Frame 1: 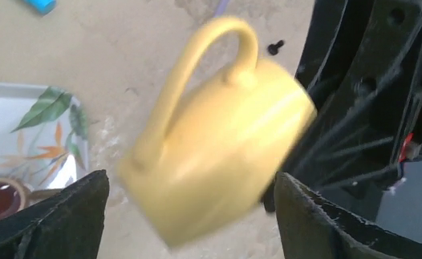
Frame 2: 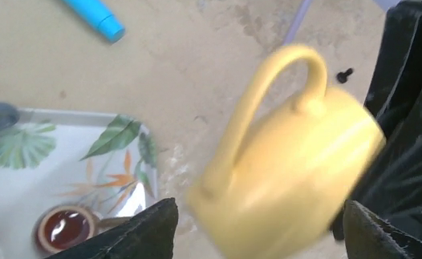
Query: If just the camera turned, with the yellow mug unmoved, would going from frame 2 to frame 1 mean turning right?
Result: yes
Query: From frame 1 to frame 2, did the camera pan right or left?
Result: left
